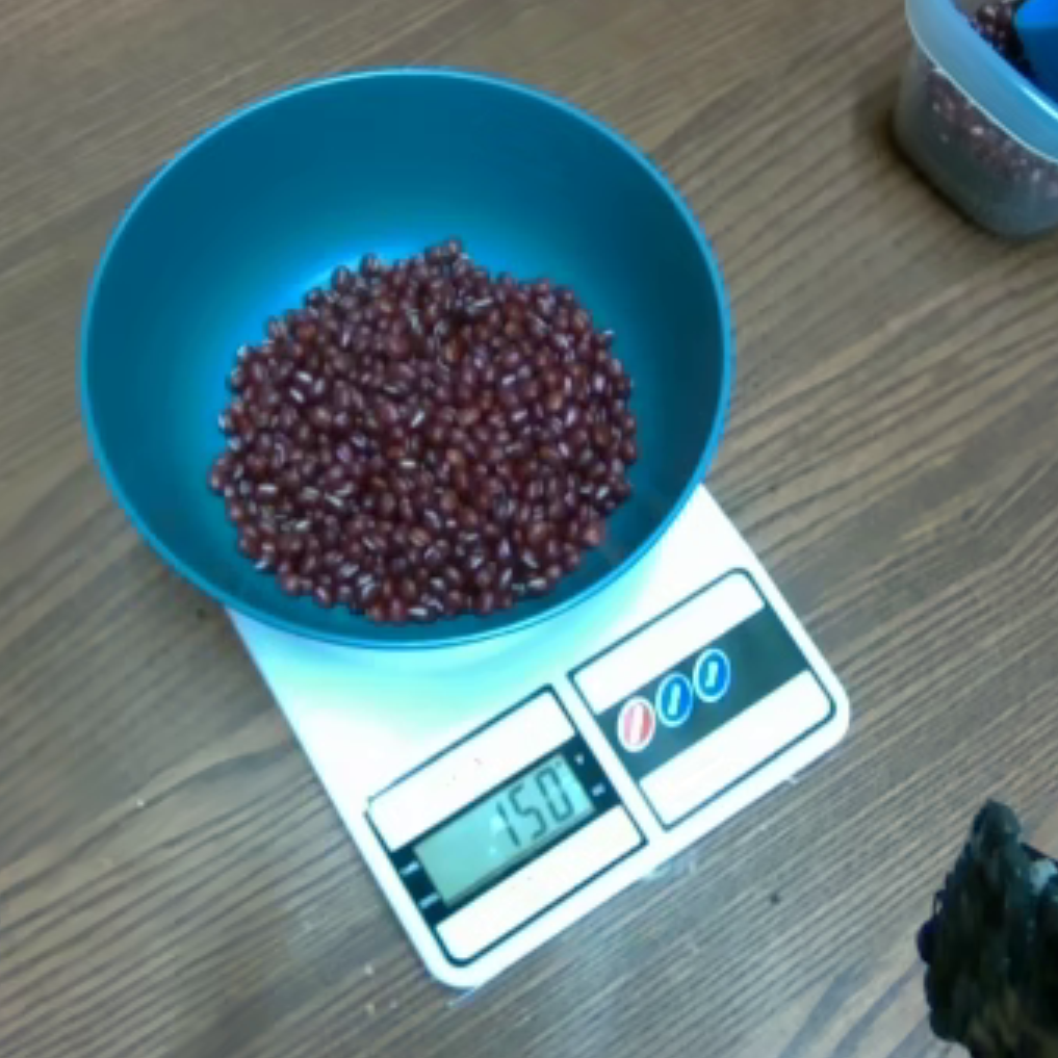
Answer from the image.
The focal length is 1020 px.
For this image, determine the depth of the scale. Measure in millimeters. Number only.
309
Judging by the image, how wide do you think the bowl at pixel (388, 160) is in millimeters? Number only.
168
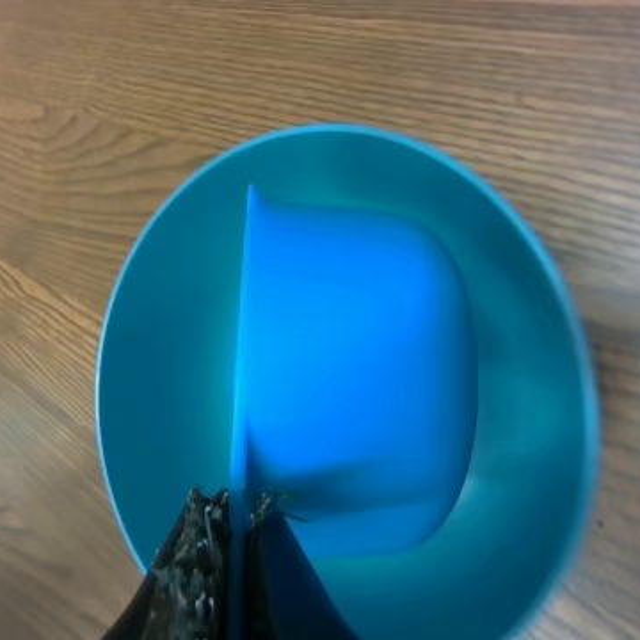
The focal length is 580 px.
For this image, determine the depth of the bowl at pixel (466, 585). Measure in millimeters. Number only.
169
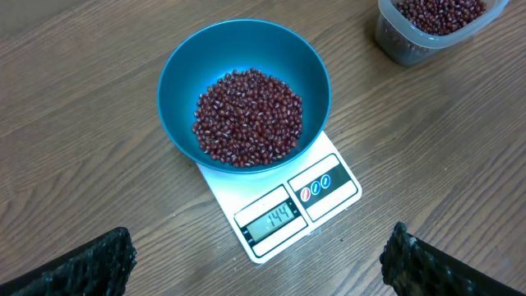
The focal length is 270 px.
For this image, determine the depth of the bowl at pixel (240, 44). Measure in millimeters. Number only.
309
